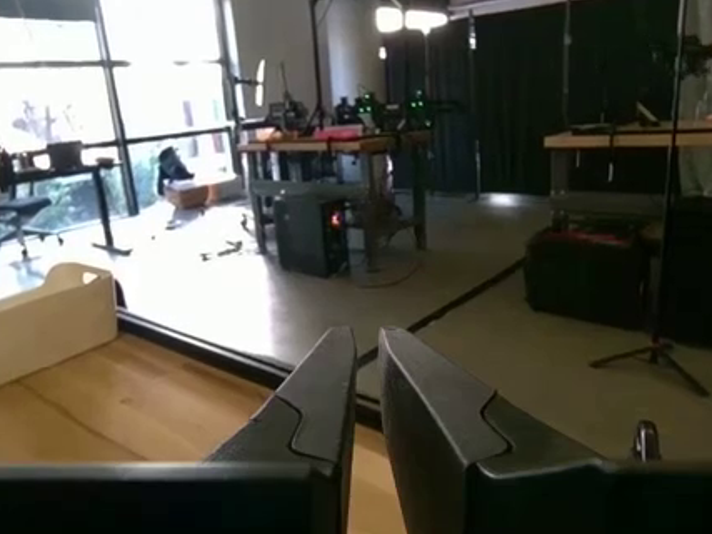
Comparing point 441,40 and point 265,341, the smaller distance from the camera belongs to point 265,341.
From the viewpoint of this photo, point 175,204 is 13.5 ft away.
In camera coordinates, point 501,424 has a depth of 0.2 ft.
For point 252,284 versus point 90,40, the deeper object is point 90,40.
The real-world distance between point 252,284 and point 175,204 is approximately 4.5 ft.
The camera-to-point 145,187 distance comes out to 13.0 ft.
